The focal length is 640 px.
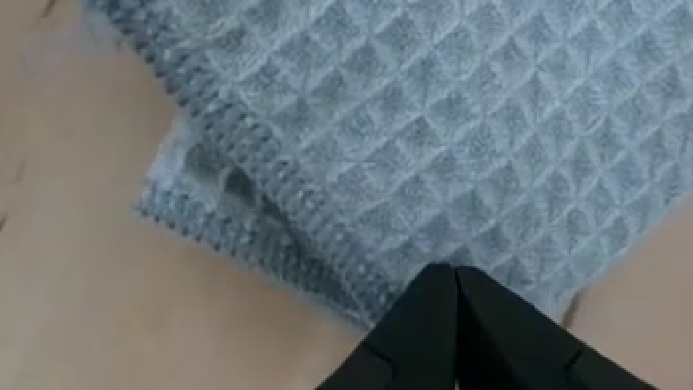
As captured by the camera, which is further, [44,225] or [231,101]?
[44,225]

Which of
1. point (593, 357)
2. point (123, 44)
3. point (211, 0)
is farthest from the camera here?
point (123, 44)

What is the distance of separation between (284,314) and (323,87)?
1.93 inches

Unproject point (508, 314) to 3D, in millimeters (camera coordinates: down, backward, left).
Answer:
(16, -82, -21)

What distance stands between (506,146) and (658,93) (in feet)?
0.093

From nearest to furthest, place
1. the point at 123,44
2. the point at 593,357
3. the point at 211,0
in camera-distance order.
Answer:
1. the point at 593,357
2. the point at 211,0
3. the point at 123,44

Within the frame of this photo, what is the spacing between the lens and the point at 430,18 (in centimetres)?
9.3

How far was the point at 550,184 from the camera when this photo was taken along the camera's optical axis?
0.102 m

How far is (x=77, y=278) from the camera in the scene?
11.8 cm

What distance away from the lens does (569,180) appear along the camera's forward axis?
10.2 cm

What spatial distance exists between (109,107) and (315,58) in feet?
0.143

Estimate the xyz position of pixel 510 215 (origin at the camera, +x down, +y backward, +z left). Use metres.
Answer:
(0.003, -0.102, -0.027)

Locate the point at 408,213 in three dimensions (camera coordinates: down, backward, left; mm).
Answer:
(3, -100, -10)

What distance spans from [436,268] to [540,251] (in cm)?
1.8

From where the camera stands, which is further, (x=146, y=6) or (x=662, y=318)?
(x=662, y=318)

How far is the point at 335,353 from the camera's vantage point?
126 millimetres

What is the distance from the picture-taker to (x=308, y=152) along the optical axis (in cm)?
9.6

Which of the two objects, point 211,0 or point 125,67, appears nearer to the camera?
point 211,0

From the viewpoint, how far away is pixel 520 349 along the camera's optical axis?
7.2cm

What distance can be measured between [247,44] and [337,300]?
0.050m

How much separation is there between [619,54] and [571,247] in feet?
0.108

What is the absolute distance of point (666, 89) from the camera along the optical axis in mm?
102

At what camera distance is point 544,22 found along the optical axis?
0.096m
